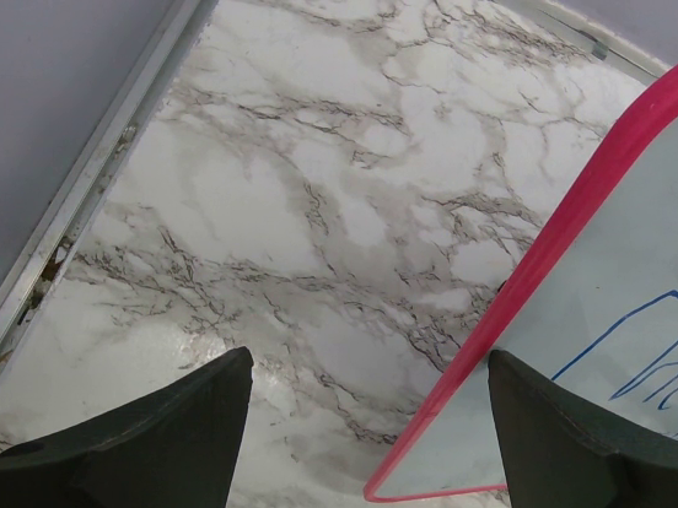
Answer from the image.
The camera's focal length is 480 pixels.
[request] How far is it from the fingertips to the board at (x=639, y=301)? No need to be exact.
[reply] About 80 millimeters
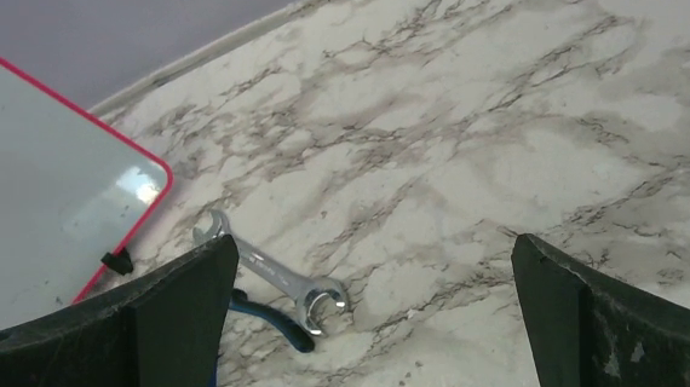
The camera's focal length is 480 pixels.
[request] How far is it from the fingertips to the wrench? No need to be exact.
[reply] About 285 millimeters
